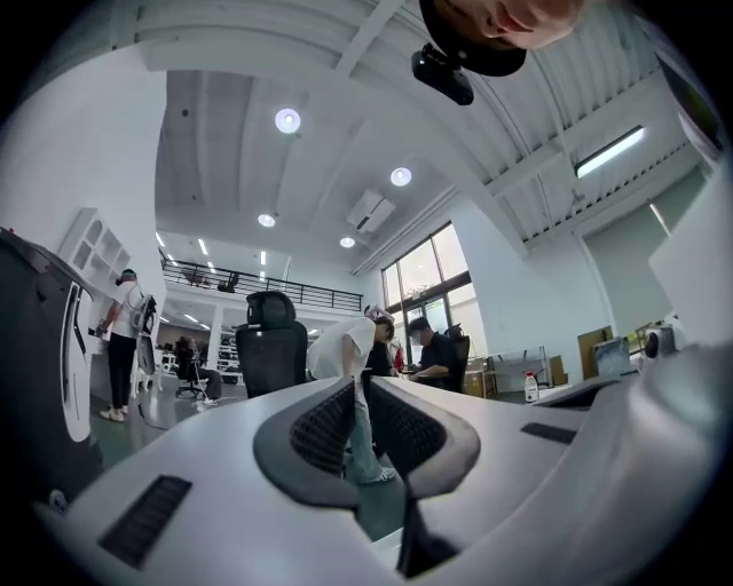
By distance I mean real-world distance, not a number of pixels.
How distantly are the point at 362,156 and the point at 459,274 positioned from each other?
166.85 inches

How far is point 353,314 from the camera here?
23.679 ft

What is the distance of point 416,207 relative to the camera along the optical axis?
531.1 centimetres

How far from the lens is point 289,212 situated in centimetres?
570.0

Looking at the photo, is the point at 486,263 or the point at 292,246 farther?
the point at 292,246

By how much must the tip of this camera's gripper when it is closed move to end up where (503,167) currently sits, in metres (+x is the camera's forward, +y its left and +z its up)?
(1.290, -1.569, 1.488)

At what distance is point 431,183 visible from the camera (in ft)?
15.51

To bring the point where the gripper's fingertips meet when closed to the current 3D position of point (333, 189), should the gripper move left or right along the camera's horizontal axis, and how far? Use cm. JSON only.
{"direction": "left", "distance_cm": 101.6}

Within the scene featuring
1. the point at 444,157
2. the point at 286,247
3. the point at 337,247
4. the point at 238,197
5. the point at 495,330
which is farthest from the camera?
the point at 337,247

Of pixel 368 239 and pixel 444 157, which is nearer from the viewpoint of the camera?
pixel 444 157

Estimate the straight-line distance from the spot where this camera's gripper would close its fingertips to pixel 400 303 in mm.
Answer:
6140

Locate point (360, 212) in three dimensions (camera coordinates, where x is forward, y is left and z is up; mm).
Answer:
(5361, 162, 2647)

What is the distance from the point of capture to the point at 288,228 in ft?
20.65

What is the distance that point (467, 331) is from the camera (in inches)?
152.37

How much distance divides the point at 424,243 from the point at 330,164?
12.825ft

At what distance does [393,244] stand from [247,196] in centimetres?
544.7

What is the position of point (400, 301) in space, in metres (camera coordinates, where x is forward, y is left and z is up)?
(6.185, -1.272, -0.315)

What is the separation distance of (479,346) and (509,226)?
2732 millimetres

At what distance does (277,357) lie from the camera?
754mm

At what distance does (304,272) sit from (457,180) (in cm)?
648.4

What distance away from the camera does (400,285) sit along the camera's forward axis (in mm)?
6319

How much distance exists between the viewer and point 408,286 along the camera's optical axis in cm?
600.9

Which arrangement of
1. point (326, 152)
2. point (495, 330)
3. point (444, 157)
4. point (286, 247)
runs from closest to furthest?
1. point (444, 157)
2. point (495, 330)
3. point (326, 152)
4. point (286, 247)

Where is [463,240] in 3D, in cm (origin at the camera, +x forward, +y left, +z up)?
(408.5, -256.9, 136.7)

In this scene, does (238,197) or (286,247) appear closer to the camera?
(238,197)

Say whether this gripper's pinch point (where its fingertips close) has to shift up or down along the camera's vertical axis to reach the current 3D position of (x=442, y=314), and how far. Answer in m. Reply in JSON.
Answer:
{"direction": "down", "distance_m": 0.547}

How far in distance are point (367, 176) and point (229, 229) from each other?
5131mm
